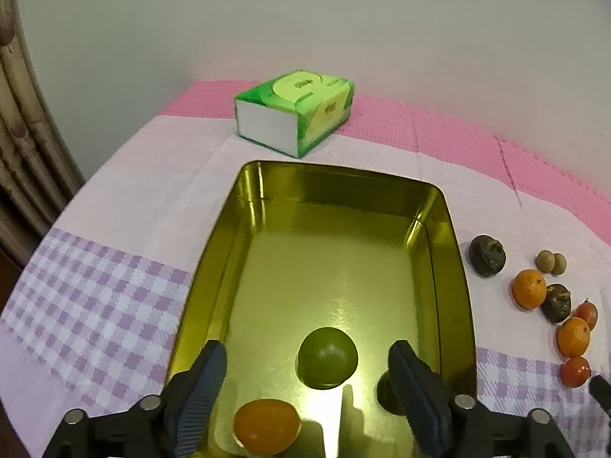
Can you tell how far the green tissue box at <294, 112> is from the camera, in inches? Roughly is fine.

Maybe 10 in.

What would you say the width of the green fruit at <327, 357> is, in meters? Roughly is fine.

My estimate is 0.04 m.

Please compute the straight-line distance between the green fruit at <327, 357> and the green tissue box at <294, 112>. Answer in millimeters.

About 240 mm.

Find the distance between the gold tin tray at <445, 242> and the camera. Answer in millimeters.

It's 210 mm away.

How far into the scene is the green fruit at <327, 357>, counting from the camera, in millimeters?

163 mm.

